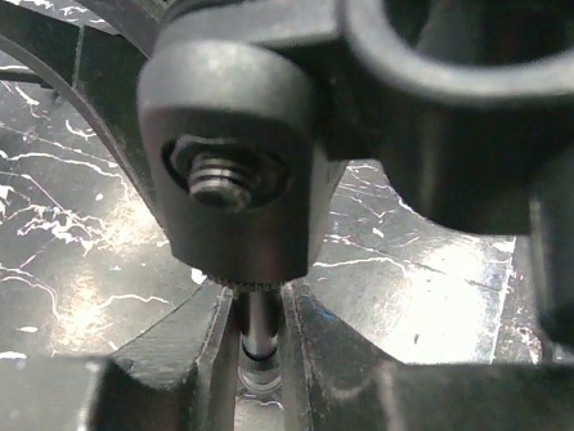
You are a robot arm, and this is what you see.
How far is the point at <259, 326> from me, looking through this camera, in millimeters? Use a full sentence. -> From where the picture was taken, the point at <259, 326> is about 119 millimeters away.
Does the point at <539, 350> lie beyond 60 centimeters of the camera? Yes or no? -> No
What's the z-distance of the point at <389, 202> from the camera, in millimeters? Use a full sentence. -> The range from the camera to the point at <389, 202> is 362 millimeters.
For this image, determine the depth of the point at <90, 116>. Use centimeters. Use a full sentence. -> The estimated depth of the point at <90, 116> from the camera is 18.7 centimeters.
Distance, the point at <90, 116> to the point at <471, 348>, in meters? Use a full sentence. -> The point at <90, 116> and the point at <471, 348> sit about 0.267 meters from each other.
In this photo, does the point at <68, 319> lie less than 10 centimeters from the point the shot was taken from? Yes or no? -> No
